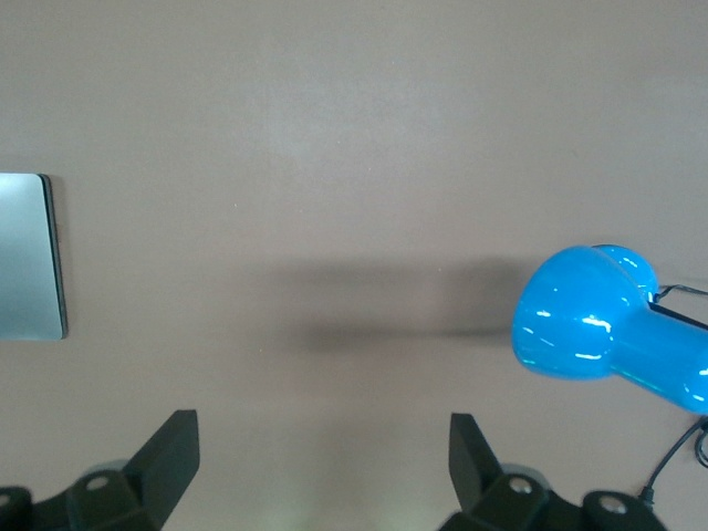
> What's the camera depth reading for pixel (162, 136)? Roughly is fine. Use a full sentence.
Along the camera's viewing axis, pixel (162, 136) is 514 millimetres out.
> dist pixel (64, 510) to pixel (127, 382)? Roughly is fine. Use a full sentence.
Taking depth into account, pixel (64, 510) and pixel (127, 382) are 541 millimetres apart.
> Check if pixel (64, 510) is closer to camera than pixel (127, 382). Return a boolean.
True
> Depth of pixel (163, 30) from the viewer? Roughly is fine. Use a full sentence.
Seen from the camera, pixel (163, 30) lies at a depth of 491 millimetres.
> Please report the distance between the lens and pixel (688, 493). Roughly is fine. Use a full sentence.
The picture puts pixel (688, 493) at a depth of 612 millimetres.
